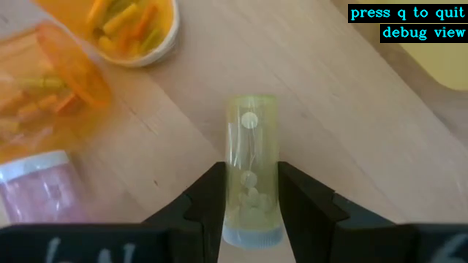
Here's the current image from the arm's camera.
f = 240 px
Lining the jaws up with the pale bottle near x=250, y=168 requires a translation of 3 millimeters to the left and 4 millimeters up.
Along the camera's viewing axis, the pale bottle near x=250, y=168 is 105 millimeters out.
